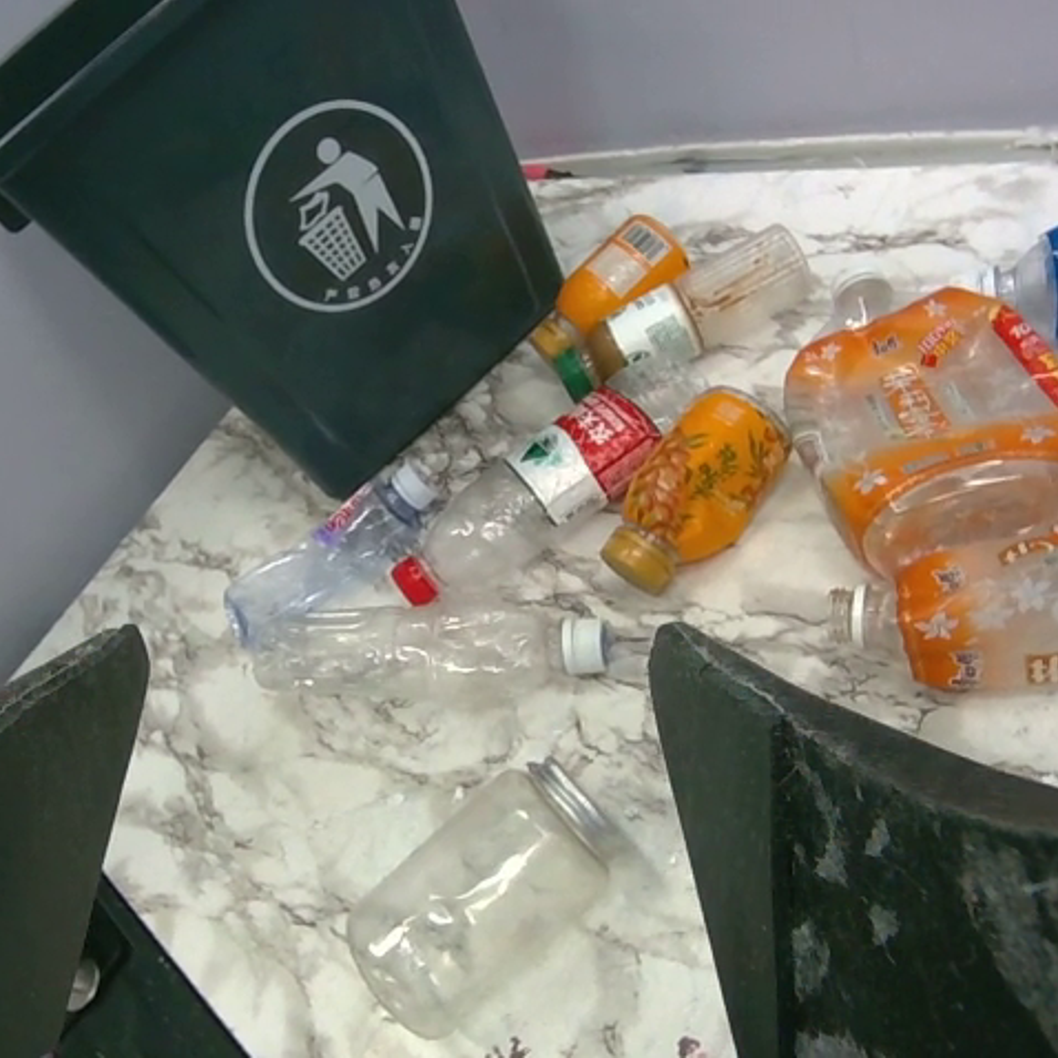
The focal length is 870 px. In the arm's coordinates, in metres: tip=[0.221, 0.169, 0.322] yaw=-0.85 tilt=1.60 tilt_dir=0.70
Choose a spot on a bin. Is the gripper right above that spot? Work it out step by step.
Bin: pixel (268, 262)
Going straight down, the gripper lands at: (776, 1027)
Offset right in the picture ≈ -0.158 m
Offset up in the picture ≈ 0.406 m
Picture right, in the arm's axes = (cos(yaw), sin(yaw)) = (cos(-0.85), sin(-0.85)) = (0.660, -0.751)
Picture up, in the arm's axes = (-sin(yaw), cos(yaw)) = (0.751, 0.660)
Move = offset right × picture right + offset up × picture up = -0.158 × (0.660, -0.751) + 0.406 × (0.751, 0.660) = (0.201, 0.387) m
Target = tip + move = (0.221, 0.169) + (0.201, 0.387) = (0.422, 0.556) m
Length of the move = √(0.201² + 0.387²) = 0.436 m
Lined up (within 0.02 m)? 0.436 ≥ 0.02, so no
